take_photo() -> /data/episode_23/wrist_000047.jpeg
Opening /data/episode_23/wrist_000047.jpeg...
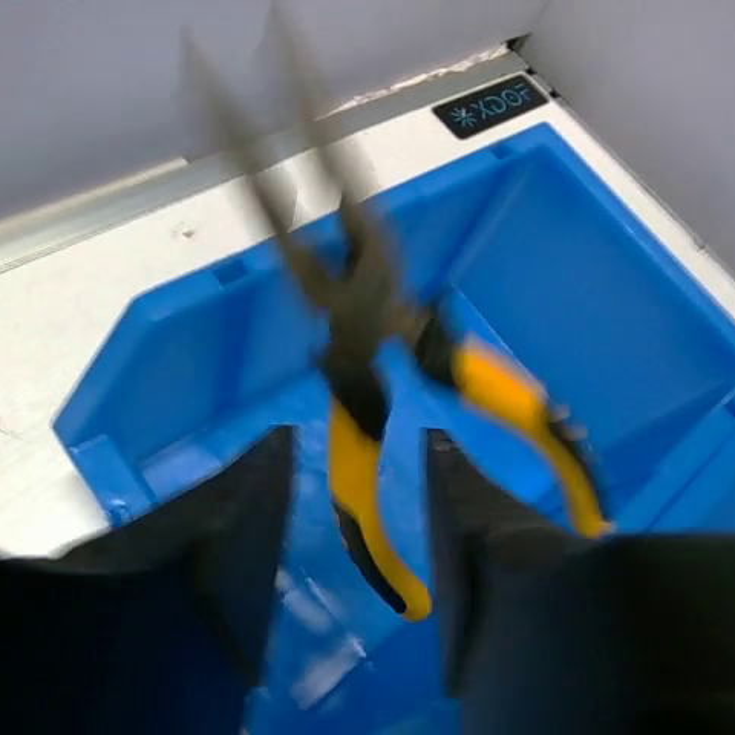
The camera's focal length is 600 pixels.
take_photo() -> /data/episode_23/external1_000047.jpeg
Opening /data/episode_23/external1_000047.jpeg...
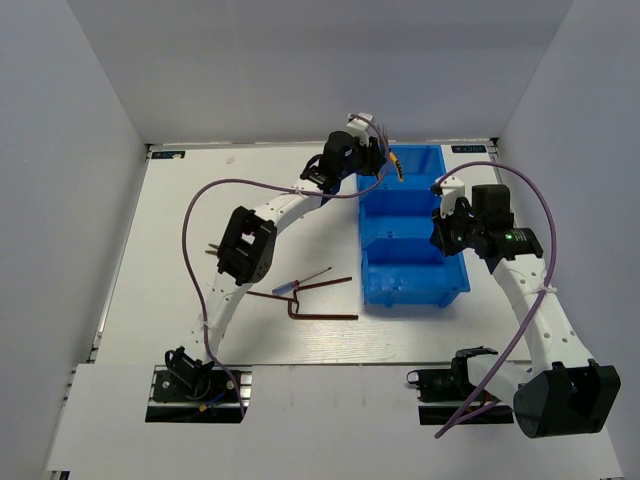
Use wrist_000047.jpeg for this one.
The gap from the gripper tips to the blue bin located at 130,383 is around 9.0 cm.
